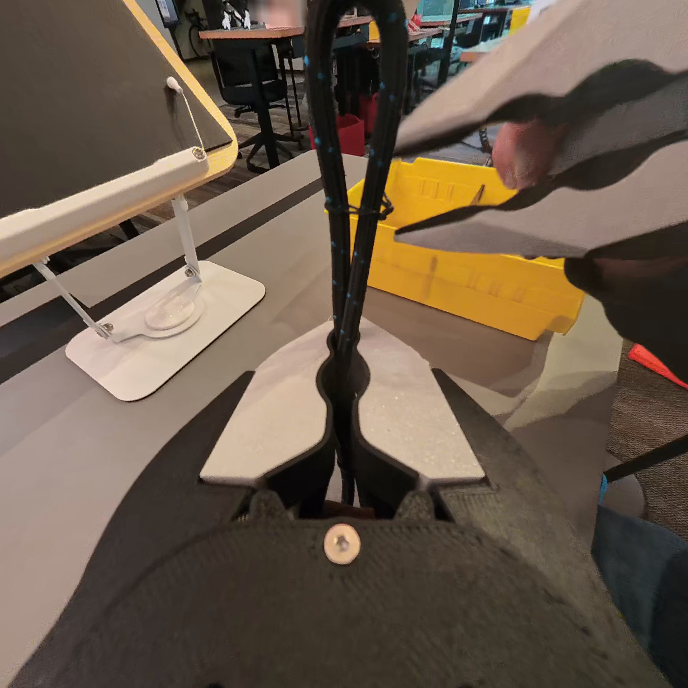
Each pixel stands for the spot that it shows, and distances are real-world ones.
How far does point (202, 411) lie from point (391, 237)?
298mm

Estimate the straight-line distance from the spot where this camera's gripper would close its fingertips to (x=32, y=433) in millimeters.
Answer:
372

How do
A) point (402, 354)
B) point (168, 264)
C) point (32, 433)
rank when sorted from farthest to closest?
1. point (168, 264)
2. point (32, 433)
3. point (402, 354)

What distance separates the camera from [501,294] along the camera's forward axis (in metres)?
0.308

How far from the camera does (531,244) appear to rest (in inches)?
3.80

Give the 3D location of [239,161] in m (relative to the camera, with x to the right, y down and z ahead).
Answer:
(-1.010, -1.775, 2.800)

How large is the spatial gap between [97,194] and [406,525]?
1.053ft

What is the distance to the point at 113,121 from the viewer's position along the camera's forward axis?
0.266m

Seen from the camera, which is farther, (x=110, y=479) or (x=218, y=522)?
(x=110, y=479)

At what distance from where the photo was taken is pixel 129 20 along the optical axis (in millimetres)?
293

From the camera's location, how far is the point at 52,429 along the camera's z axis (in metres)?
0.300

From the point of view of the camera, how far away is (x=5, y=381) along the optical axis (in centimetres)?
34.3

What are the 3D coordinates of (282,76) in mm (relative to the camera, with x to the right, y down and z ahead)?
(-521, -2269, 2448)

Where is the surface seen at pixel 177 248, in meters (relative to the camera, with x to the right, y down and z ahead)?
(-0.298, -0.172, 0.517)

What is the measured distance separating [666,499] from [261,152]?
3.603 metres

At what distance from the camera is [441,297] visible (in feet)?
1.172

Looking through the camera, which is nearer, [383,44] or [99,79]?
[383,44]

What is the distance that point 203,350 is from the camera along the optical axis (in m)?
0.357

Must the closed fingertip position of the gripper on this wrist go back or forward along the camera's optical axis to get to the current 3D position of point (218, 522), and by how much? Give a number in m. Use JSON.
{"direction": "back", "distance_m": 0.087}

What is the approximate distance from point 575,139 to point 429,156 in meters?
2.890

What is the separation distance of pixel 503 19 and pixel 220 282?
21.453 feet

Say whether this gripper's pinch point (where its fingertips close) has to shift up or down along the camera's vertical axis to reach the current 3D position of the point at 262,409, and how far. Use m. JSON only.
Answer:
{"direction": "down", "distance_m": 0.029}

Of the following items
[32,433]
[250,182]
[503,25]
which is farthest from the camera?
[503,25]

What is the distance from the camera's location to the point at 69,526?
0.241m

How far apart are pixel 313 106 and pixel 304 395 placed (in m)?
0.074

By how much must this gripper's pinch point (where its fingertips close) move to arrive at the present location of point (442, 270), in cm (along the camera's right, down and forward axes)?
(11.1, -7.2, 18.2)
